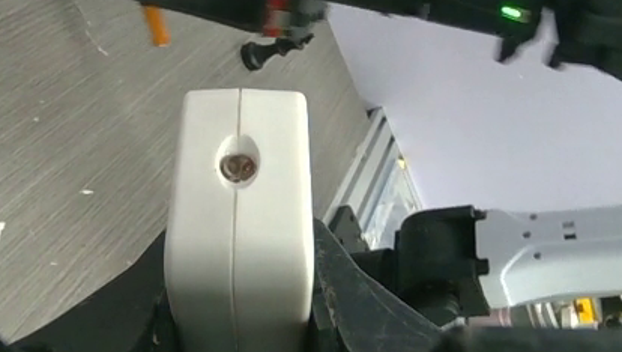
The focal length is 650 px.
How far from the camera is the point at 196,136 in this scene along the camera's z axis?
9.3cm

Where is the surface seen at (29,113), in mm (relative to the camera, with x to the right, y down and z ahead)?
(-154, -34, 342)

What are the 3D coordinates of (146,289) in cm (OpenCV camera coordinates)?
(-2.5, 1.7, 9.6)

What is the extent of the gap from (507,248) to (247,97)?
0.431 metres

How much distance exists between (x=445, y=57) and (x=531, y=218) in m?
0.314

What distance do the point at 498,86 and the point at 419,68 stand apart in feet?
0.301

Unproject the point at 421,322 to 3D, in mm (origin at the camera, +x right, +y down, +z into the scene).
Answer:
(14, 19, 86)

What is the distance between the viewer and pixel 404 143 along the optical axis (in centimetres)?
84.9

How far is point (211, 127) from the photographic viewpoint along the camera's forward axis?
0.094 meters

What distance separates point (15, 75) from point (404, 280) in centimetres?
32.3

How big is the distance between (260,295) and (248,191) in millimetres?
14

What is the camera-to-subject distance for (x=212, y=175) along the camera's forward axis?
0.295ft

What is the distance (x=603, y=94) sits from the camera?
74.4 cm

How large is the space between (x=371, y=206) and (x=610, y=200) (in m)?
0.292

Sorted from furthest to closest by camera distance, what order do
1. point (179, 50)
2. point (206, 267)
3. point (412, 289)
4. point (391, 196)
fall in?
point (391, 196) → point (412, 289) → point (179, 50) → point (206, 267)

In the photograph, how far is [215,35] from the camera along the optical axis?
52.9 cm

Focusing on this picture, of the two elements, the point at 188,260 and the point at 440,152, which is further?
the point at 440,152

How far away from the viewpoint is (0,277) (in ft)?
1.007

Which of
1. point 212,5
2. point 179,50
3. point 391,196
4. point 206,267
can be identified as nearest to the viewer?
point 206,267

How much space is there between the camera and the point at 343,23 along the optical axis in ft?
2.514

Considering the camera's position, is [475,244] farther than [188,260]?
Yes

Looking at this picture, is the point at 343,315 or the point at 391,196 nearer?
the point at 343,315

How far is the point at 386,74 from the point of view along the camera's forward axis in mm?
800
